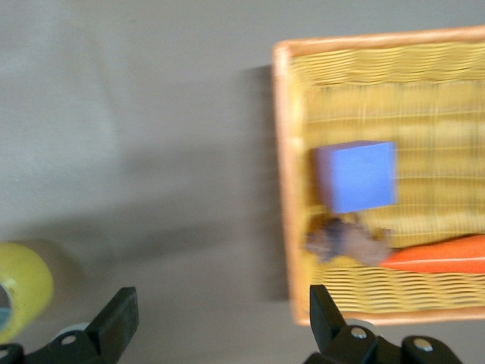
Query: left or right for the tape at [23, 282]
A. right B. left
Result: B. left
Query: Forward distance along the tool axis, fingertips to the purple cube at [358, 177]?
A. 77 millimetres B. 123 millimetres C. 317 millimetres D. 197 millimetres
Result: B. 123 millimetres
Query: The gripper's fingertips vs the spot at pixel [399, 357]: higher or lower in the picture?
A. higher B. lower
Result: A. higher
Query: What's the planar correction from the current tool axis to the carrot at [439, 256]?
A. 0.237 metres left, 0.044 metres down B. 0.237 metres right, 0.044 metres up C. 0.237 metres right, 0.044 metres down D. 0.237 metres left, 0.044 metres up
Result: C. 0.237 metres right, 0.044 metres down
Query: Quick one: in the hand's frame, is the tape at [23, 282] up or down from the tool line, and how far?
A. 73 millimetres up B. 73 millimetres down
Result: B. 73 millimetres down
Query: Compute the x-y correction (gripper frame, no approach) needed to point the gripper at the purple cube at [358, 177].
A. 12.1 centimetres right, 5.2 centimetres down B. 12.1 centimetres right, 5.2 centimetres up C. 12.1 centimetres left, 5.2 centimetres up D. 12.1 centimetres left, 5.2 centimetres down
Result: B. 12.1 centimetres right, 5.2 centimetres up
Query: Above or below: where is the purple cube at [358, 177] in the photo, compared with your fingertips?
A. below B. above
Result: B. above
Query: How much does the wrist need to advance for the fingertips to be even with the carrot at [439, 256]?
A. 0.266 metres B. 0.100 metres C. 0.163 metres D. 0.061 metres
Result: C. 0.163 metres
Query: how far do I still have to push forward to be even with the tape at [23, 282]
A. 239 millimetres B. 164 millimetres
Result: B. 164 millimetres
